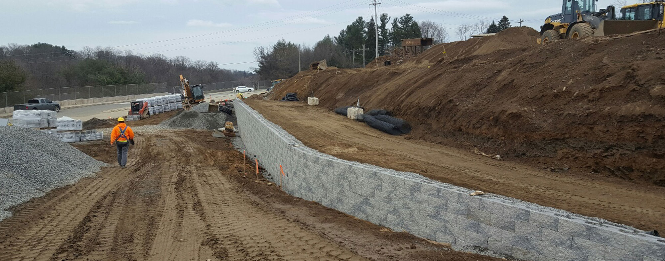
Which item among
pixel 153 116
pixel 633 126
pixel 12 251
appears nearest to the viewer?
pixel 12 251

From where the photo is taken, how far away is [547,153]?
11516 mm

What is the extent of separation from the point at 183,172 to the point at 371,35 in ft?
212

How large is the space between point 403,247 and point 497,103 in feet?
32.1

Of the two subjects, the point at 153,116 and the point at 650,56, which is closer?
the point at 650,56

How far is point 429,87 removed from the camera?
19.9 metres

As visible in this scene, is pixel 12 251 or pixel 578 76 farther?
pixel 578 76

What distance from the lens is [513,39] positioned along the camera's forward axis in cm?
2616

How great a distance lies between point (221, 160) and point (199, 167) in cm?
176

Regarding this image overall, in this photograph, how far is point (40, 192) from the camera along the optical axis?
31.5ft

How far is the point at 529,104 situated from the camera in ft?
43.3

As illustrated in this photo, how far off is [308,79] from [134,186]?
28.8 m

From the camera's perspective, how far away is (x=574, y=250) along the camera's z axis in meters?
4.52

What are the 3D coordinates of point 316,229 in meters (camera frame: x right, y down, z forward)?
(-0.25, 1.56, 7.23)

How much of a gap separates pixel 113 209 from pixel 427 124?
11.6 m

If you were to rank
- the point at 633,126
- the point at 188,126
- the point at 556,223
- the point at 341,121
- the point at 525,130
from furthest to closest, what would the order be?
the point at 188,126 → the point at 341,121 → the point at 525,130 → the point at 633,126 → the point at 556,223

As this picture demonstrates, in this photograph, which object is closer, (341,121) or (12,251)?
(12,251)

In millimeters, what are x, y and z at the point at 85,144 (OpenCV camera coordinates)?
(-10556, 603, 19703)

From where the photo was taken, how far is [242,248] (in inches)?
253

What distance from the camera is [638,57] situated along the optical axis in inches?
476

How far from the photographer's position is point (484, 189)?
8.16 meters

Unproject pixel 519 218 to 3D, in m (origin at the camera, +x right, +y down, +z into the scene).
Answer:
(2.04, 0.97, 5.04)

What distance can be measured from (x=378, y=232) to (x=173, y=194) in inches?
218
